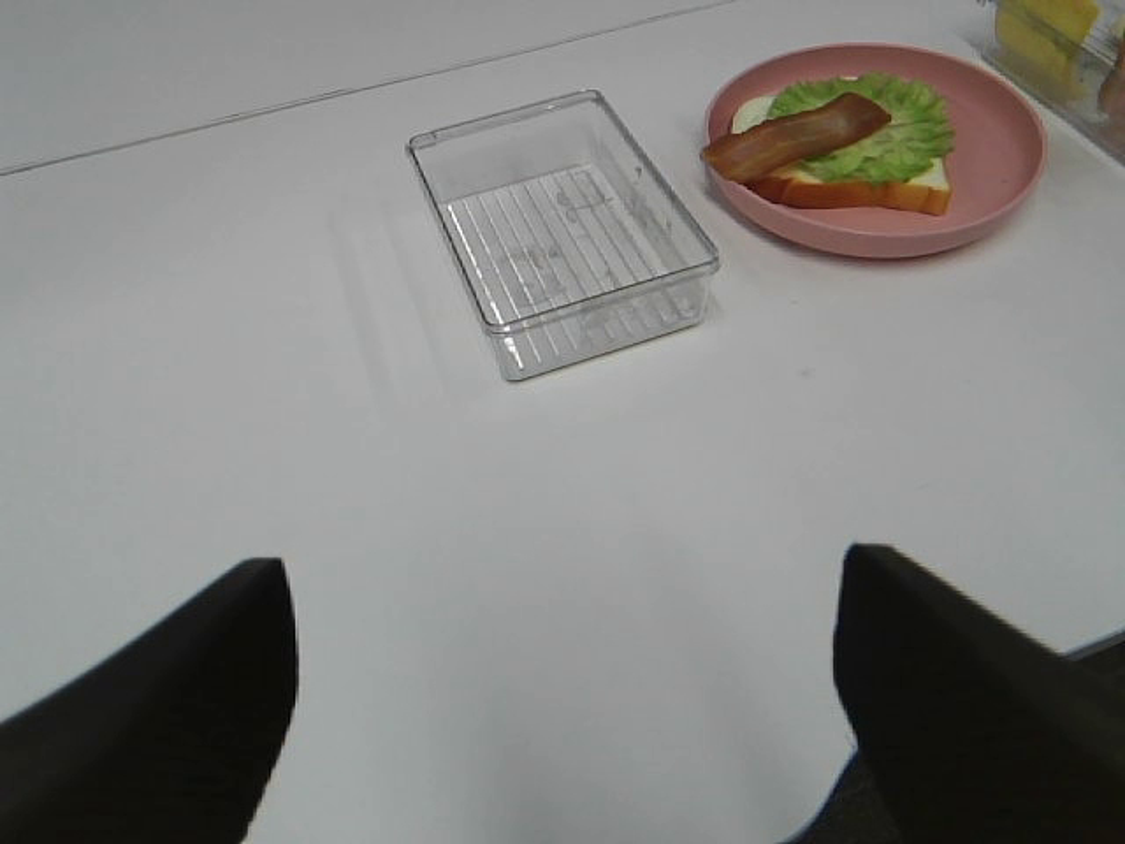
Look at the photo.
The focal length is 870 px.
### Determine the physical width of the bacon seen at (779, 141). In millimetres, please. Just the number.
29

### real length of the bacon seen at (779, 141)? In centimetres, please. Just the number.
11.6

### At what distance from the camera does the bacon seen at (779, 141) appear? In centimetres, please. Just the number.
53.6

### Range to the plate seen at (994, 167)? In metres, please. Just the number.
0.554

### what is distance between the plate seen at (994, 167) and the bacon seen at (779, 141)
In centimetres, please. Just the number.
14.1

